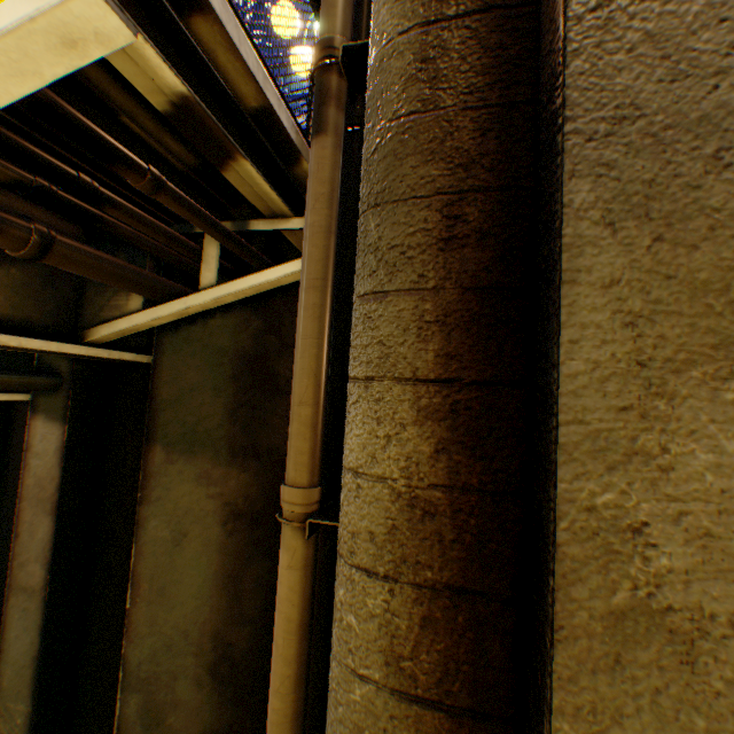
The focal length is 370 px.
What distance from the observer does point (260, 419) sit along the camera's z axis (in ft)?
10.8

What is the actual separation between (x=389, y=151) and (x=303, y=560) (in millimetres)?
2048

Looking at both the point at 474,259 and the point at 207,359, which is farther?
the point at 207,359

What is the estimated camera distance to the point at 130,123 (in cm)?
217

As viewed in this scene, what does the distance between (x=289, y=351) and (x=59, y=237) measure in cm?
178

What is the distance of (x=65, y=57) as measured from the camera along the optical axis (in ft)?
3.36

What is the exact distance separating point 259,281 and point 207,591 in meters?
2.72

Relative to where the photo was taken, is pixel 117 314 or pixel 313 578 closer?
pixel 313 578

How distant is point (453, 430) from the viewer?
1.46 meters

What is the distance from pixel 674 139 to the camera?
3.39 ft

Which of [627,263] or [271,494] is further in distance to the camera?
[271,494]

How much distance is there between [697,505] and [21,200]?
4.14 m

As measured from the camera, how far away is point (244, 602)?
3170 mm

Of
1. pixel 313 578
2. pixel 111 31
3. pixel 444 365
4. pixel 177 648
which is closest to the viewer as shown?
pixel 111 31

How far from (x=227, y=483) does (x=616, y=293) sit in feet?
10.5

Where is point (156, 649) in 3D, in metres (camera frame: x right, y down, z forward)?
(-1.88, 2.53, 3.28)

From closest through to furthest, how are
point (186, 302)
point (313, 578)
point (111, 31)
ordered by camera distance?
point (111, 31)
point (313, 578)
point (186, 302)

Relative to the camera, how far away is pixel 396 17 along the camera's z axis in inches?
67.9

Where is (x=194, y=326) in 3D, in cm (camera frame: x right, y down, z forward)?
(-164, -39, 348)

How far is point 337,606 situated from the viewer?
1.63 m

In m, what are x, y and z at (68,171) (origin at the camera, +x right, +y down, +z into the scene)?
(-1.57, -1.02, 1.92)

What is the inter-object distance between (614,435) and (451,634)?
3.25 ft

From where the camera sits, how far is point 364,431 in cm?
161
